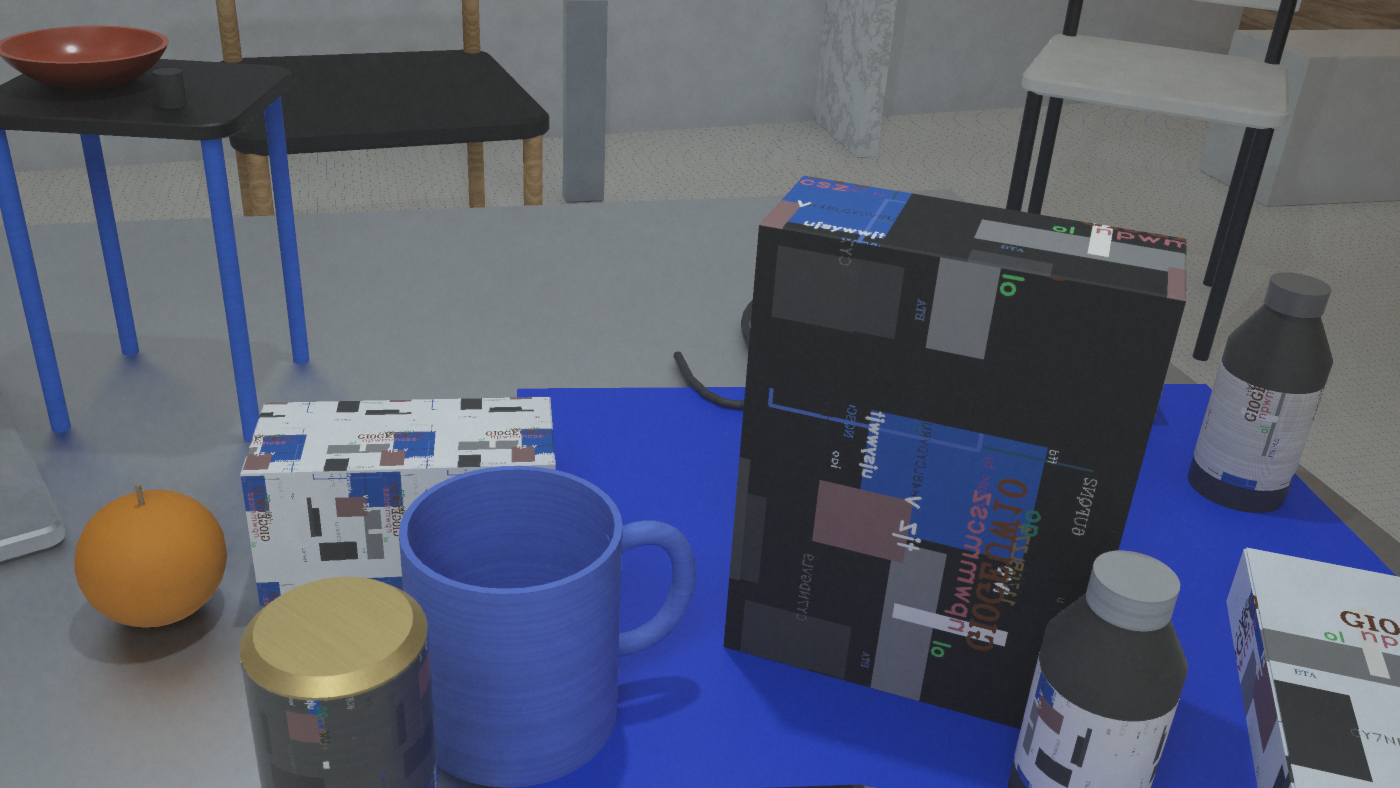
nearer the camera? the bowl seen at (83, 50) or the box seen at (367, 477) box
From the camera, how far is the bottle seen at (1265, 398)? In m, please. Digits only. 0.651
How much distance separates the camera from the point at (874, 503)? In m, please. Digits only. 0.497
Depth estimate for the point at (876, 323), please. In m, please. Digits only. 0.461
